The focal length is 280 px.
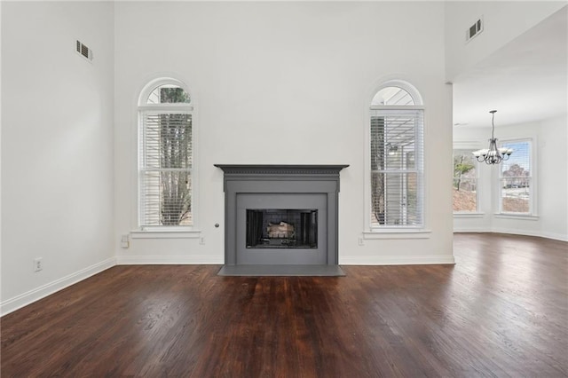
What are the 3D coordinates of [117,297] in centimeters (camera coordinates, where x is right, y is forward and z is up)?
(-165, 274, -108)

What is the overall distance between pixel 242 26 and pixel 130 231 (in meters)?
3.33

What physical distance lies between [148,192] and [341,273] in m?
2.94

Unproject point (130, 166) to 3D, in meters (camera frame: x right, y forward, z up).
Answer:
(-2.20, 3.95, 0.32)

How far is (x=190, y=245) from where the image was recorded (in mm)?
3947

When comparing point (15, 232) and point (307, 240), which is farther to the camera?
point (307, 240)

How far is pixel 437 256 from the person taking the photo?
398 centimetres

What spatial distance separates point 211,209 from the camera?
3.94m

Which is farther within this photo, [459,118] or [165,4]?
[459,118]

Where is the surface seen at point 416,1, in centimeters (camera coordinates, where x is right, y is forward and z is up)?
(189, 394, 268)

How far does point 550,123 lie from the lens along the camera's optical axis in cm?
631

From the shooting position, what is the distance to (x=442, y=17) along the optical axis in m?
3.96

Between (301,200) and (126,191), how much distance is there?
2.50 m

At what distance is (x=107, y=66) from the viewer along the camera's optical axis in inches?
150

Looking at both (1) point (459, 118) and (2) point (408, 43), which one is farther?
(1) point (459, 118)

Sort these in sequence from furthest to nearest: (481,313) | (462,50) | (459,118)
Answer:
(459,118) → (462,50) → (481,313)

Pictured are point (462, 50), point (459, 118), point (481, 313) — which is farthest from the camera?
point (459, 118)

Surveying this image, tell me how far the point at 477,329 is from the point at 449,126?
9.36 feet

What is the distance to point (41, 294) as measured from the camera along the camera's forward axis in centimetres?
273

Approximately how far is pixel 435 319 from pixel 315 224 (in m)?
1.99

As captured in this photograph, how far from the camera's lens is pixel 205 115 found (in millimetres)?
3945

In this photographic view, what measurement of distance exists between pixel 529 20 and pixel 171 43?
166 inches

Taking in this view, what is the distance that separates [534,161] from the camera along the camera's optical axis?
6566 millimetres
